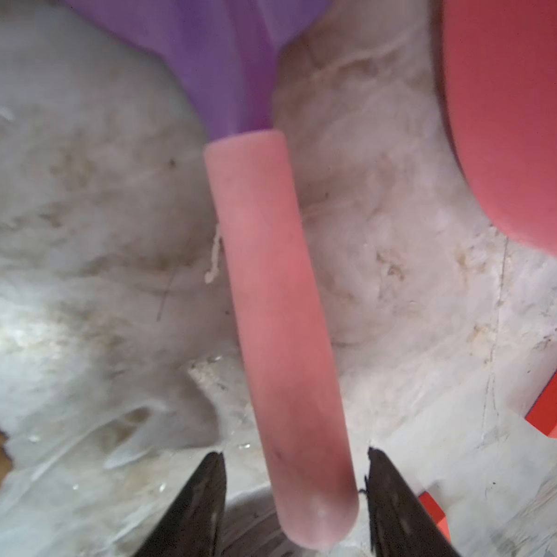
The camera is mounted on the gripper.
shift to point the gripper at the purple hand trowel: left by 0.01 meters / up by 0.10 meters
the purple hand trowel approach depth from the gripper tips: 0.01 meters
